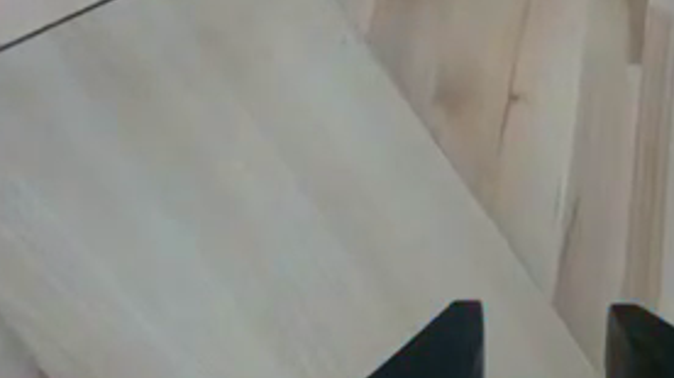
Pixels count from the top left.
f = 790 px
pixel (372, 293) z-depth ... 36.5 centimetres
depth order pixel (203, 71) vs pixel (409, 62) - farther ... pixel (409, 62)
pixel (142, 291) depth from viewpoint ... 34.3 centimetres
closer: pixel (360, 137) or pixel (509, 54) ... pixel (360, 137)
range to pixel (455, 223) ... 38.3 centimetres
pixel (203, 71) to pixel (509, 54) straight line ... 18.5 centimetres
pixel (372, 293) / pixel (409, 62) distance ... 14.3 centimetres
